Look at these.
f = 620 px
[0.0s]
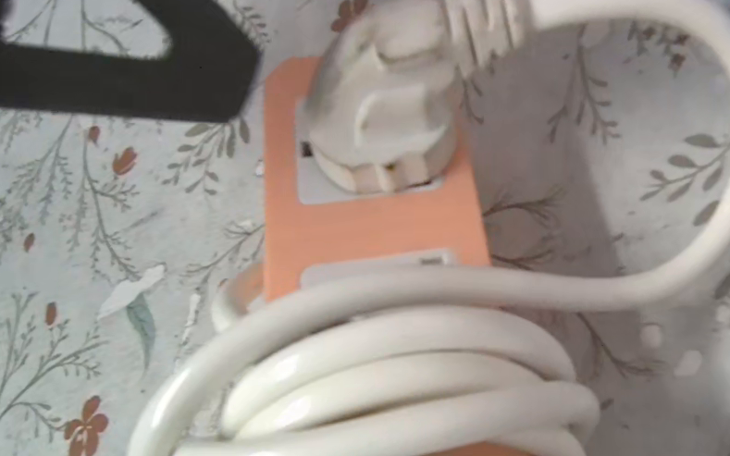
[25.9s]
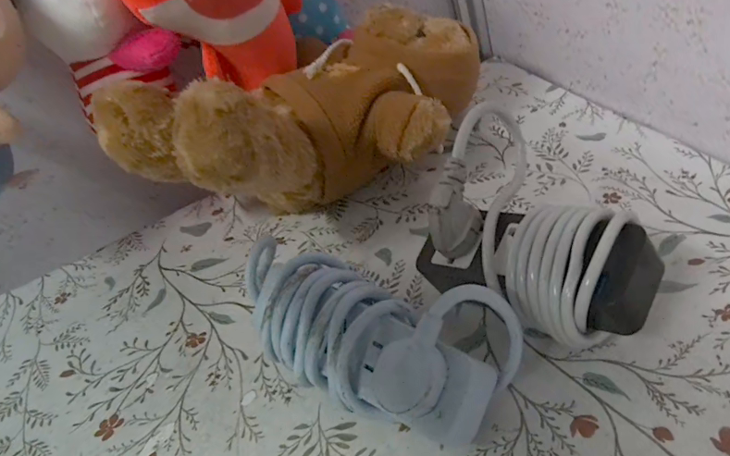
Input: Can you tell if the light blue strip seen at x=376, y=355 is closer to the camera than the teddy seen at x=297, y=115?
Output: Yep.
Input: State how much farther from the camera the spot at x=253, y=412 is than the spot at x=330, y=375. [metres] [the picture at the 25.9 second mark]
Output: 0.06
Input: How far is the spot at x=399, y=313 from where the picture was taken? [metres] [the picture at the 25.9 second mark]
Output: 0.35
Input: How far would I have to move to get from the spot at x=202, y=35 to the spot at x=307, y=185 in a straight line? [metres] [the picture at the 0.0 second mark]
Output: 0.04
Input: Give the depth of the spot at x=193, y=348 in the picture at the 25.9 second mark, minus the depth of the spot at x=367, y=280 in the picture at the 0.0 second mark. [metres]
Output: 0.37
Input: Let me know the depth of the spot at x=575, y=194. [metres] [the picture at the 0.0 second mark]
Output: 0.17
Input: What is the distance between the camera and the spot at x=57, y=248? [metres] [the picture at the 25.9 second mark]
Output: 0.71
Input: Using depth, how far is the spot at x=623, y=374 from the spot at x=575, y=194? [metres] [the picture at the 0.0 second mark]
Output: 0.05
